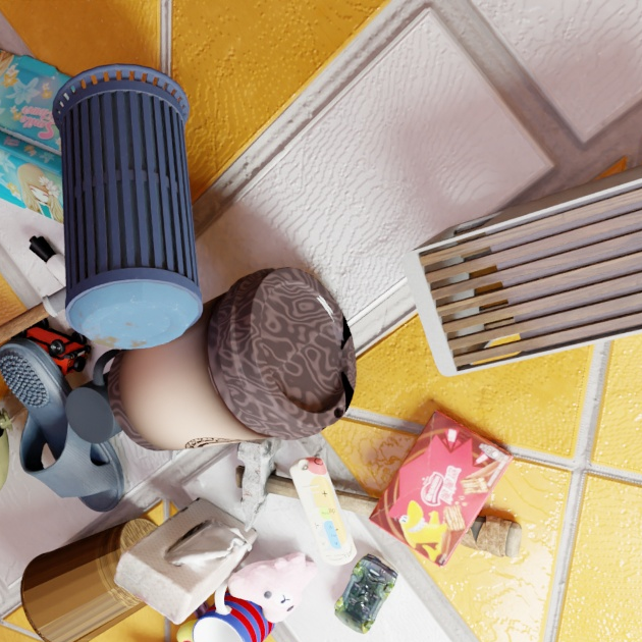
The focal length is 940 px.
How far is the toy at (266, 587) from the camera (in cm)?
108.9
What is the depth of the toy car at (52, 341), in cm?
115.5
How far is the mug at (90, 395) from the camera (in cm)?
111.3
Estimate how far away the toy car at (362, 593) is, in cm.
104.8
